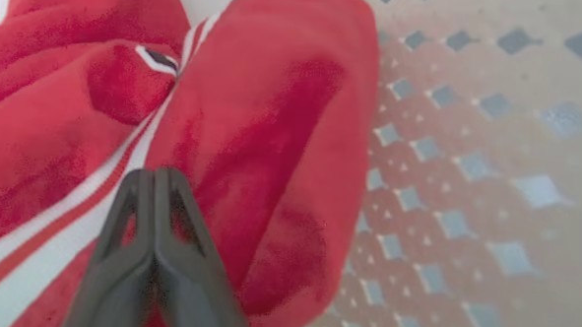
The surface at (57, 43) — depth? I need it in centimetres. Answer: Looks like 13.8 centimetres.
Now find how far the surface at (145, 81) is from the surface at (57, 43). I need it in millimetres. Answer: approx 33 millimetres
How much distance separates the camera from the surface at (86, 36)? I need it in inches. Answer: Its depth is about 5.7 inches.
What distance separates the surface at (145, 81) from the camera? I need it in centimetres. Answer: Depth: 13.6 centimetres.
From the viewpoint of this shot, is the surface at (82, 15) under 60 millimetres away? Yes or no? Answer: No
